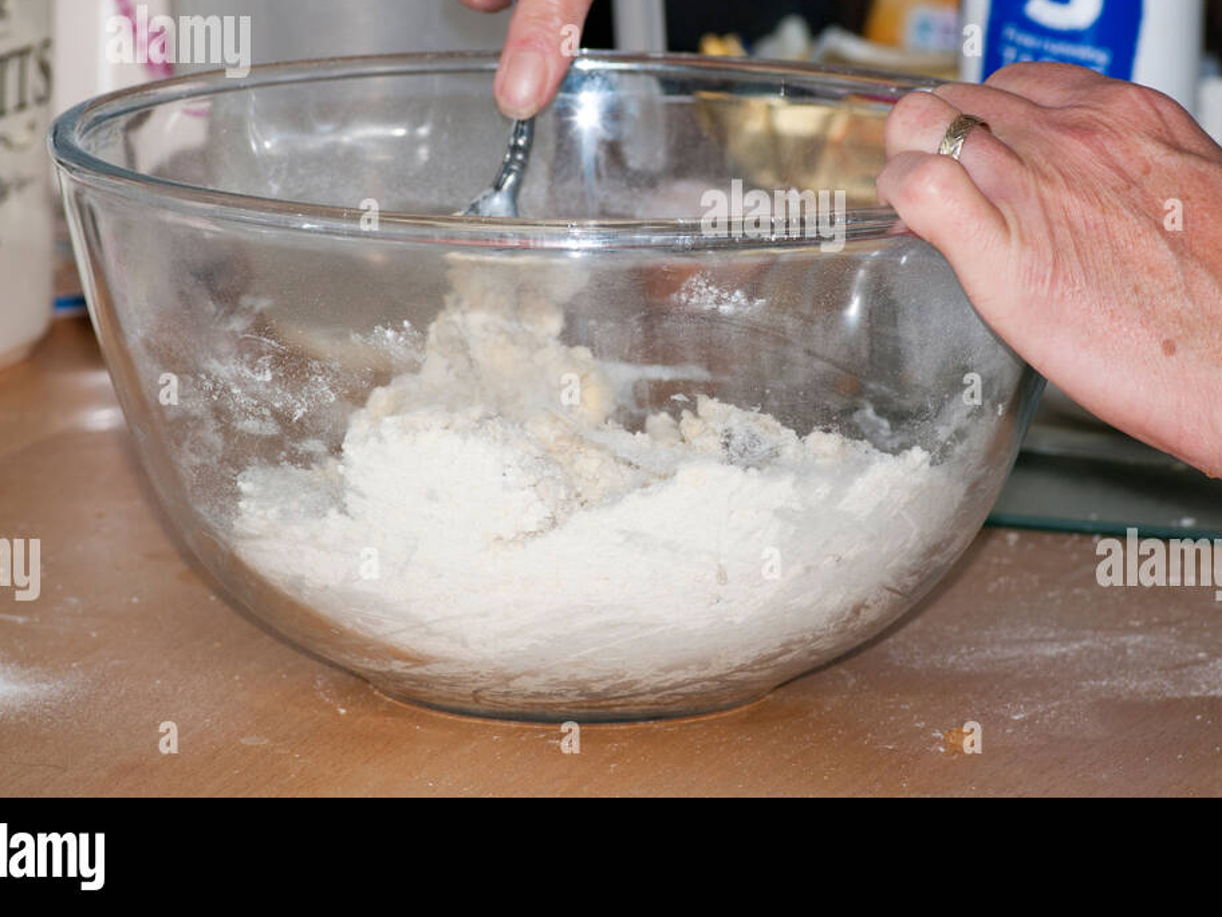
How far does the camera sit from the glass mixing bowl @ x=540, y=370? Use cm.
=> 77.4cm
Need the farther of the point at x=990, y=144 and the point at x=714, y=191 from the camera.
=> the point at x=714, y=191
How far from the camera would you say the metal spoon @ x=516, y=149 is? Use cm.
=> 86.0cm
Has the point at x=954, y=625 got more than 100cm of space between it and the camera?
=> nope
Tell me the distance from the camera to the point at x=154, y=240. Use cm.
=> 75.8cm
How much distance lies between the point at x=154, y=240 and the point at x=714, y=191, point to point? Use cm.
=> 19.6cm
